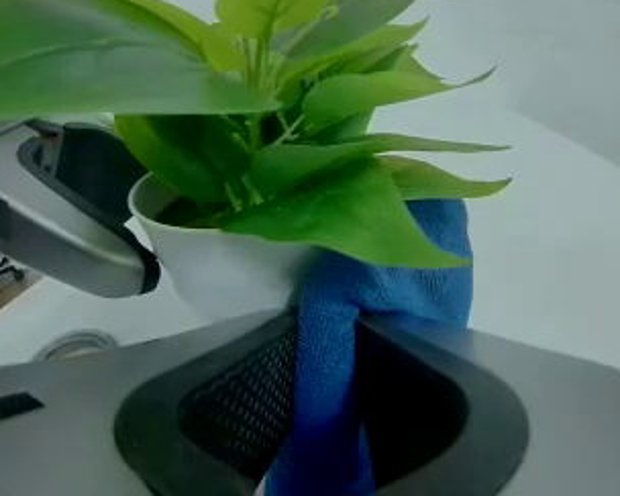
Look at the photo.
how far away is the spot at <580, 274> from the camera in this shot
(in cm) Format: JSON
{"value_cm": 21.0}
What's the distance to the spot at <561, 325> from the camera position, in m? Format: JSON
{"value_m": 0.188}
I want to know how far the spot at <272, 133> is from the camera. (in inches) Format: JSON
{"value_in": 4.3}
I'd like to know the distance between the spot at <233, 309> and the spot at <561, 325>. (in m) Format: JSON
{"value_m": 0.219}
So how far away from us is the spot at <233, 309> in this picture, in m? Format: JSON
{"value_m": 0.127}
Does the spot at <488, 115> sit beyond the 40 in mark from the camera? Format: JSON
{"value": false}
